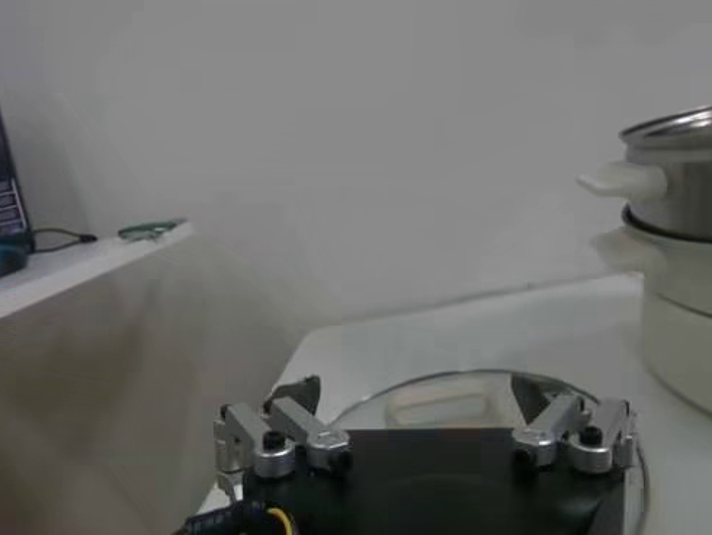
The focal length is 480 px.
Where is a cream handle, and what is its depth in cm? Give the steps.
Location: (631, 180)
Opposite edges: (591, 175), (667, 186)
Span in pixels = sqrt((667 - 591)**2 + (186 - 175)**2) = 77 px
True span ~ 5.9 cm
Depth = focal length * true span / span in pixels = 480 * 5.9 / 77 = 36.8 cm
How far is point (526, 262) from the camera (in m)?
0.710
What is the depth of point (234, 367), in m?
0.794
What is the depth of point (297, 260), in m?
0.735
